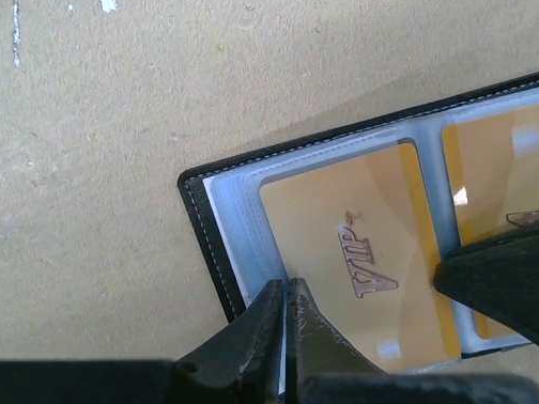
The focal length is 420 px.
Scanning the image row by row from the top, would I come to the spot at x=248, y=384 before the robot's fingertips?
no
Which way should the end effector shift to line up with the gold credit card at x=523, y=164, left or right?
right
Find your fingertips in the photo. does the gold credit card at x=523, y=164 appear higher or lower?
higher
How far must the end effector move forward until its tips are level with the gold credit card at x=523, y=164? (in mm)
28
